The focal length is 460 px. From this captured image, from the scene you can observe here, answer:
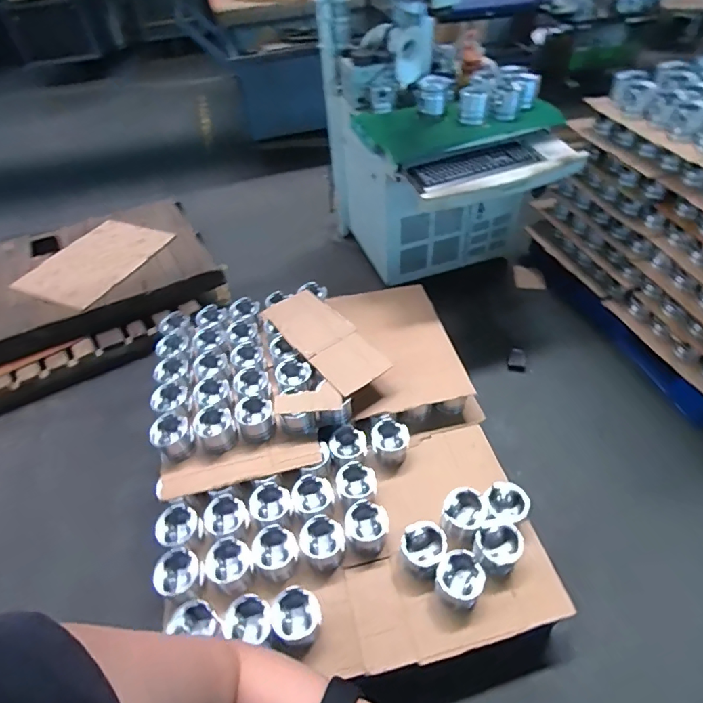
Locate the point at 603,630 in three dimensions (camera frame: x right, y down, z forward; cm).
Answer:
(67.9, 75.4, 124.1)

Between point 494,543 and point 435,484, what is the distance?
25.0cm

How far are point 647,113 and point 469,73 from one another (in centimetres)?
70.0

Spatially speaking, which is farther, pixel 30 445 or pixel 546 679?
pixel 30 445

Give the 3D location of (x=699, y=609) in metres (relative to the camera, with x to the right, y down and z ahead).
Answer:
(0.962, 0.714, 1.272)

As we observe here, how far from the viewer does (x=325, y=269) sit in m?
2.478

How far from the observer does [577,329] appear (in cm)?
203.1

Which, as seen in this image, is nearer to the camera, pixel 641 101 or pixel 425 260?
pixel 641 101

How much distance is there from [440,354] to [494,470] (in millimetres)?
441

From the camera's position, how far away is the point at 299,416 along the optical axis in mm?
1376

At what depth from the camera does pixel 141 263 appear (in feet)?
7.375

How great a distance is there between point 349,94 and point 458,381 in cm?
137.2

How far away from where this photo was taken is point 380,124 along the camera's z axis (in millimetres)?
1869

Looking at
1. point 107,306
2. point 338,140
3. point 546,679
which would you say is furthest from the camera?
point 338,140

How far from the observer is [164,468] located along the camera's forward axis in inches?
53.47

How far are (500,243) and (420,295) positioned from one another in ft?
2.318

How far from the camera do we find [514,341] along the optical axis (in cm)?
202.2

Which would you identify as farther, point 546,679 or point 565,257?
point 565,257

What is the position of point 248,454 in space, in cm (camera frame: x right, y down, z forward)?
(-31.5, 31.5, 140.5)

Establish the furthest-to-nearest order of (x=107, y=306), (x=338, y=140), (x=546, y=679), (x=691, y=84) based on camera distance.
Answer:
(x=338, y=140), (x=107, y=306), (x=691, y=84), (x=546, y=679)

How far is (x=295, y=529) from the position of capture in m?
1.263

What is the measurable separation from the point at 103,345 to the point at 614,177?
228.7 centimetres

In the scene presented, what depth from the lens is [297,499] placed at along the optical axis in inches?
51.80
